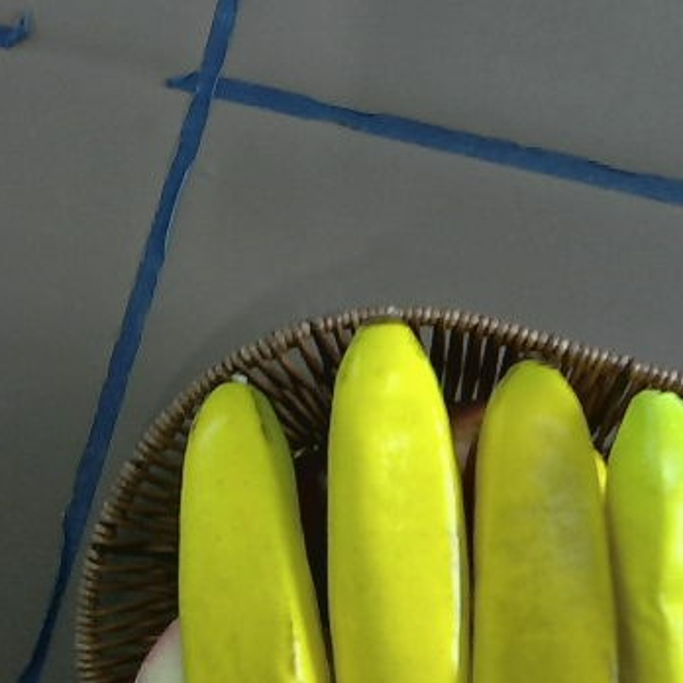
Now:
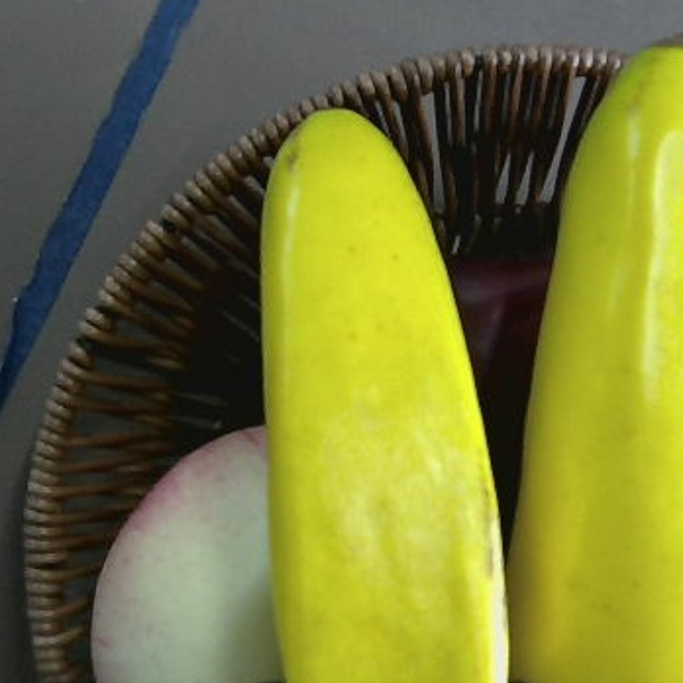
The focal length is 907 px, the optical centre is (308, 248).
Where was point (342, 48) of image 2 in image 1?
[252, 308]
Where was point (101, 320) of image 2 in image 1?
[104, 531]
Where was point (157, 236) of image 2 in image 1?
[131, 471]
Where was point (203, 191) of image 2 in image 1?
[155, 438]
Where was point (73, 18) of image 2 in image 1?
[76, 319]
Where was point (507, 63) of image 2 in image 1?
[332, 326]
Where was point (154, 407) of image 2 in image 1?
[153, 580]
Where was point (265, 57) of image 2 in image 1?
[203, 324]
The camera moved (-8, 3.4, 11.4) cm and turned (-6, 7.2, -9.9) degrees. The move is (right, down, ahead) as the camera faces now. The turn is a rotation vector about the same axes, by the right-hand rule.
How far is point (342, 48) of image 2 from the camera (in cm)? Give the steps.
Match in image 1: (252, 308)
Lens distortion: small
Without the rotation = (252, 308) rotated by (6, -7.2, 9.9) degrees = (135, 193)
Parallax in x = 135 - 342 = -207 px
Pixels from centre = 135 - 308 = -173 px
Depth = (focal length × move right - pixels from centre × move ahead) / parallax = (907 × (-8) - (-173) × 11.4) / (-207) = (-7256 - (-1972.2)) / (-207) = -5283.8 / (-207) = 25.5 cm
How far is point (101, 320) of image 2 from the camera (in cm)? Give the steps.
Match in image 1: (104, 531)
Lens distortion: small
Without the rotation = (104, 531) rotated by (6, -7.2, 9.9) degrees = (-52, 390)
Parallax in x = -52 - 101 = -153 px
Pixels from centre = -52 - 308 = -360 px
Depth = (focal length × move right - pixels from centre × move ahead) / parallax = (907 × (-8) - (-360) × 11.4) / (-153) = (-7256 - (-4104)) / (-153) = -3152 / (-153) = 20.6 cm
